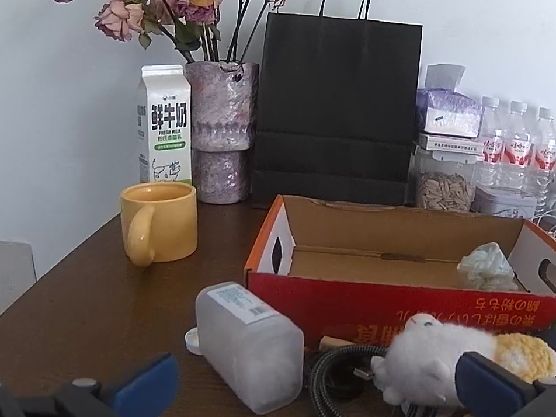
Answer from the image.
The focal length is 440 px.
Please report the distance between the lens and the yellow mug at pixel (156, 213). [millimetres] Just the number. 472
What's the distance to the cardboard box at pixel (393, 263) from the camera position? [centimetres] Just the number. 55
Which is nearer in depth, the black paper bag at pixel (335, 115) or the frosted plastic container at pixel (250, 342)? frosted plastic container
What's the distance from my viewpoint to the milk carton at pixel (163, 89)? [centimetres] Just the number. 61
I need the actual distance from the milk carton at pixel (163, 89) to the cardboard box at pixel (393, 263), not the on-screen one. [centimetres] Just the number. 43
